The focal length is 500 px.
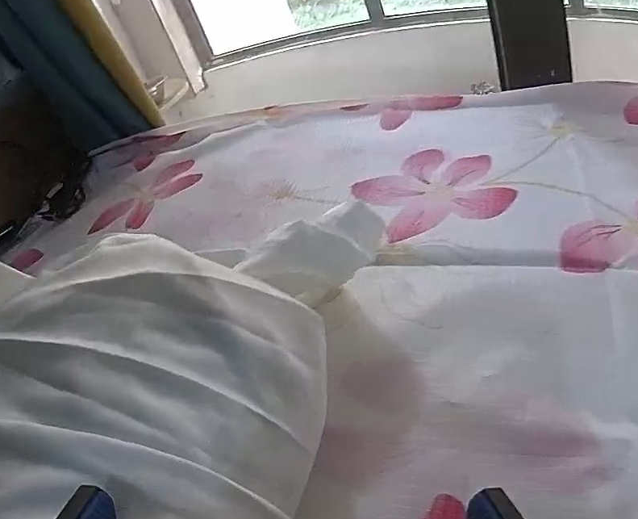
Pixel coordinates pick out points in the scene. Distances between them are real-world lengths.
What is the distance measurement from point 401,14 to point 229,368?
1.875 metres

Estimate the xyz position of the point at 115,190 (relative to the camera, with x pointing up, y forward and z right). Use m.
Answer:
(0.073, 0.448, -0.191)

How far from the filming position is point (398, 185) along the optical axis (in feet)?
1.008

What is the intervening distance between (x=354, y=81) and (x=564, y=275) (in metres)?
1.749

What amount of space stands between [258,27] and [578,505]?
2016 millimetres

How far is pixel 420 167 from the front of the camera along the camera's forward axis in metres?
0.320

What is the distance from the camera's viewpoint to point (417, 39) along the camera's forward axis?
65.06 inches

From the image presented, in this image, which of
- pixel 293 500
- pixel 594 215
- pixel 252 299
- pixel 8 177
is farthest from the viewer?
pixel 8 177

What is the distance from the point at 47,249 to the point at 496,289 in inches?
14.61

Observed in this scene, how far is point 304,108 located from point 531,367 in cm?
35.8

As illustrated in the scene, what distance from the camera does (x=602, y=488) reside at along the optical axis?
12.7 cm

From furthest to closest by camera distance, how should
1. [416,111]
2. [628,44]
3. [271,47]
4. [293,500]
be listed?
[271,47], [628,44], [416,111], [293,500]

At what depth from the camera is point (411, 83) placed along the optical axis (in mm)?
1756

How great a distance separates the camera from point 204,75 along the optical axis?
190.2cm

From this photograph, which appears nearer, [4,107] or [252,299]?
[252,299]

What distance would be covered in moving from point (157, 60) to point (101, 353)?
1.949m

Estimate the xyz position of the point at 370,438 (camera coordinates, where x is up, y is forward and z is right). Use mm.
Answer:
(-63, 168, 19)

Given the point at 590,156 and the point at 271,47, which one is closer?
the point at 590,156

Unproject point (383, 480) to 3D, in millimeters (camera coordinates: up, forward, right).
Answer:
(-73, 154, 22)

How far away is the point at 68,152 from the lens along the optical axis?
22.19 inches

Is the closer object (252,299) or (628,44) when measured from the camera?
(252,299)

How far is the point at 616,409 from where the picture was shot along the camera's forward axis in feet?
0.483

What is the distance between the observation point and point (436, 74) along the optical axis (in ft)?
5.615
